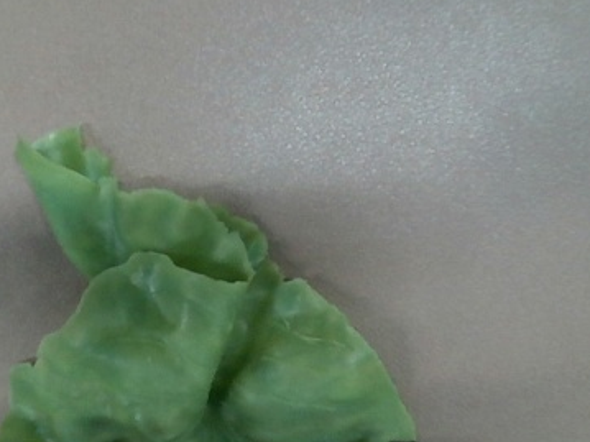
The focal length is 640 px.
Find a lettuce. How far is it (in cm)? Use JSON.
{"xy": [207, 418], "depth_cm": 16.5}
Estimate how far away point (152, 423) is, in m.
0.158
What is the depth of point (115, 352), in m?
0.157
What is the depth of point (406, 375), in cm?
16.9
